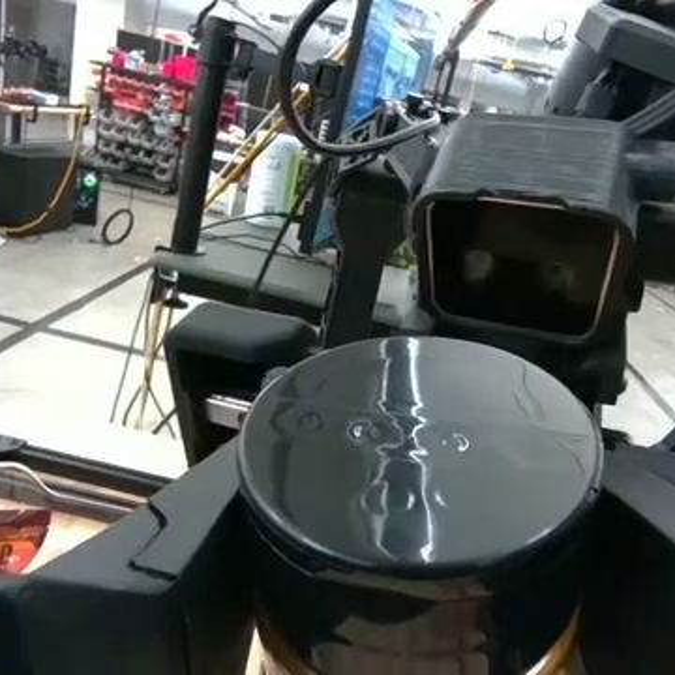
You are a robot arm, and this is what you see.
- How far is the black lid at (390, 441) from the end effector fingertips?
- about 3.4 centimetres
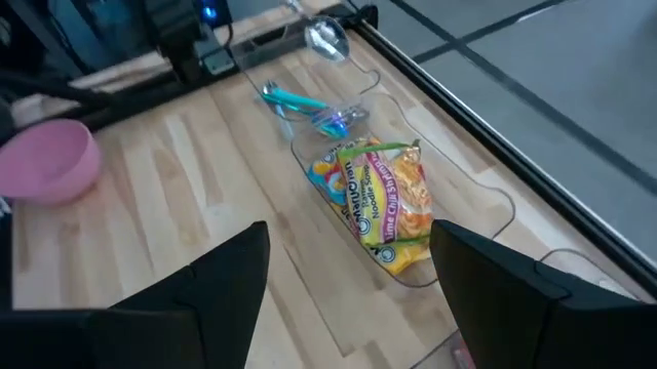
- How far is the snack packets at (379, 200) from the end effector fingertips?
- about 30.0 centimetres
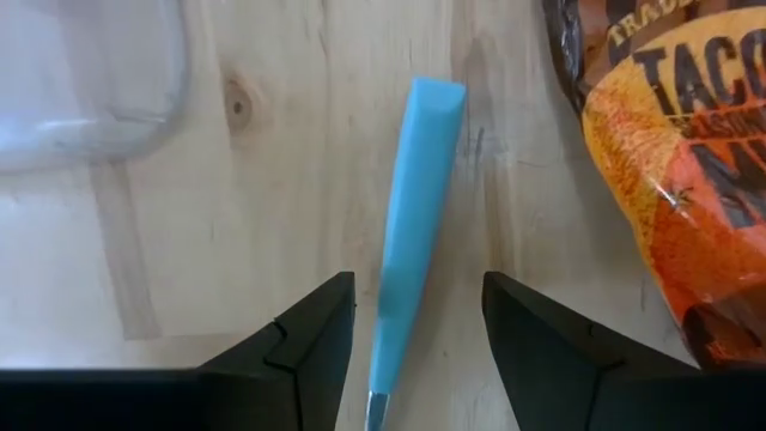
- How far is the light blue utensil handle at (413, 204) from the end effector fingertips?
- about 2.5 centimetres
